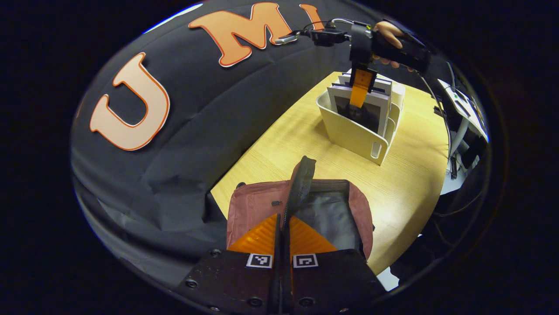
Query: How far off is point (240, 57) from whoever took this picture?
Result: 31.9 centimetres
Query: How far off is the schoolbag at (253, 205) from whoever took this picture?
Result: 39.0 centimetres
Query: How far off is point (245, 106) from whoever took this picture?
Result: 48.8 centimetres
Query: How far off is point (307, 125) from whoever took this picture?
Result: 60.1 centimetres
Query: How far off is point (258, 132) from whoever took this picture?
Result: 63.9 centimetres
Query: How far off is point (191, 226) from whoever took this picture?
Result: 44.0 centimetres
